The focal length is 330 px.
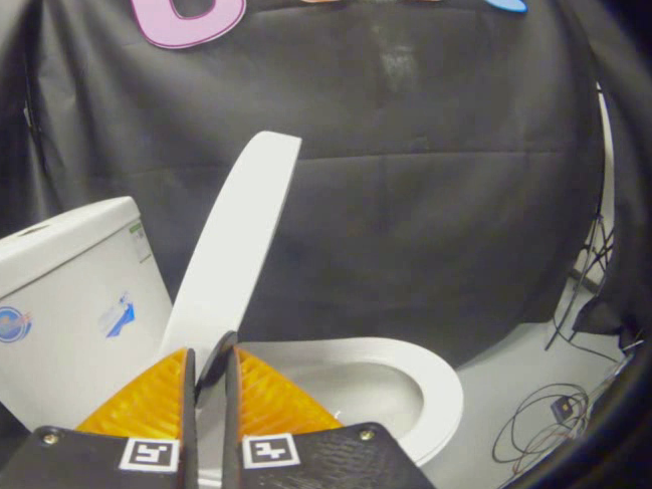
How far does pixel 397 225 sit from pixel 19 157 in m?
0.846

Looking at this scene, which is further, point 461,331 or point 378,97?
point 461,331

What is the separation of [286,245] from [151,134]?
1.289 feet

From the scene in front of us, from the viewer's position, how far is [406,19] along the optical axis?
1.665 feet

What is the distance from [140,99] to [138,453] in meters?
0.717

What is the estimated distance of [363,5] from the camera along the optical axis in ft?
1.619

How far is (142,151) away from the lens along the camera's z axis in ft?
1.915

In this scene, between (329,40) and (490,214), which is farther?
(490,214)

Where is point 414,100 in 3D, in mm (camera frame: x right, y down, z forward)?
(194, -304, 574)

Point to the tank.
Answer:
(51, 303)

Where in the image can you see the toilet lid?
(229, 248)

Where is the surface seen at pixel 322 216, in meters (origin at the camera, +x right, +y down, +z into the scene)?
(-0.005, -0.063, 0.658)

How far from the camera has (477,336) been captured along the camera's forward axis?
78.8 centimetres

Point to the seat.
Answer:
(413,375)

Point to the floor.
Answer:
[498, 379]

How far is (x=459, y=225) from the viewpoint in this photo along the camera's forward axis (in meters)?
0.668

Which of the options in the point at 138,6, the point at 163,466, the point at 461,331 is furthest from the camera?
the point at 461,331

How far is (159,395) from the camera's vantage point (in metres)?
0.094

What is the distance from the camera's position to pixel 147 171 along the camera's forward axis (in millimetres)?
601

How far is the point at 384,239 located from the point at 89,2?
3.116ft

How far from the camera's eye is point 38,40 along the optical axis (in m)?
0.412
